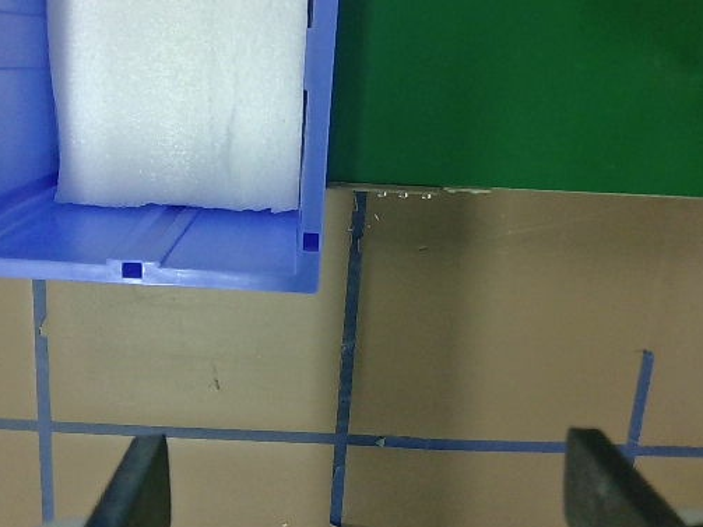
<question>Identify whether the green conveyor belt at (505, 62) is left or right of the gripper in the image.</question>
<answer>Looks like right.</answer>
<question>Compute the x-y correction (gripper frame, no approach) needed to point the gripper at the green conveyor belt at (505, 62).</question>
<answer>The gripper should go 4.0 inches right and 4.8 inches up.</answer>
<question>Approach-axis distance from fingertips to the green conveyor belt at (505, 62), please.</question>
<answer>9.7 inches from the fingertips.</answer>
